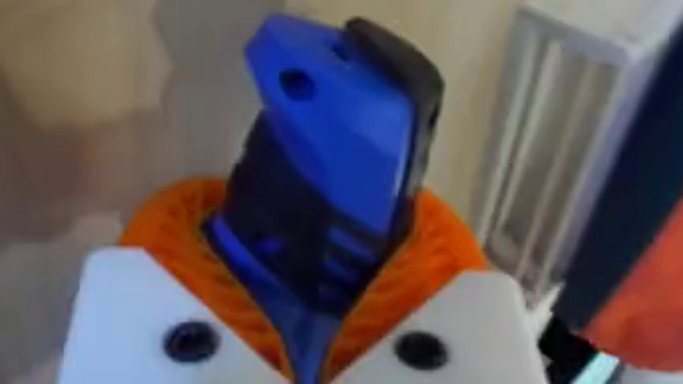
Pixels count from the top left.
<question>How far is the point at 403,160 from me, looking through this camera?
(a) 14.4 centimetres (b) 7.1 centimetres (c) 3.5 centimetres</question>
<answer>(a)</answer>
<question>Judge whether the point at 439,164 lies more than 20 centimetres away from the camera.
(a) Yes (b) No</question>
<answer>(a)</answer>
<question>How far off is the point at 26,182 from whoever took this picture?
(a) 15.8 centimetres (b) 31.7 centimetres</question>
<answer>(a)</answer>
